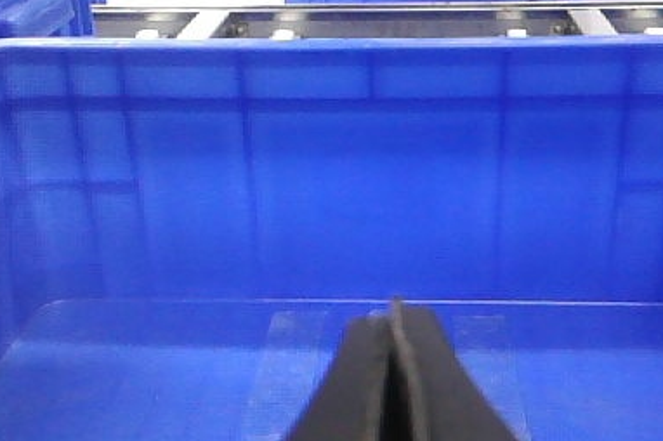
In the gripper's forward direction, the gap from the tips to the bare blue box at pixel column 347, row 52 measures 337 mm.
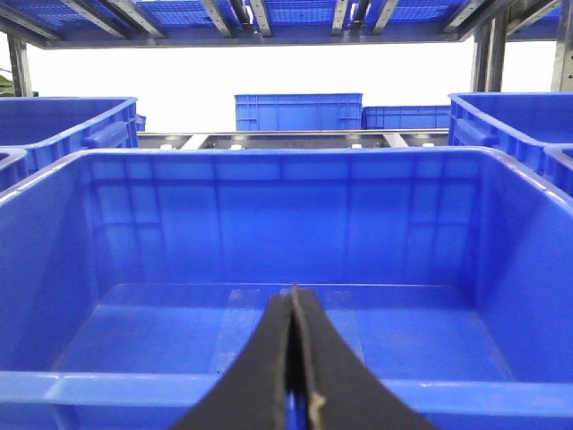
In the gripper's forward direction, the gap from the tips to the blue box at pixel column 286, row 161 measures 337 mm.
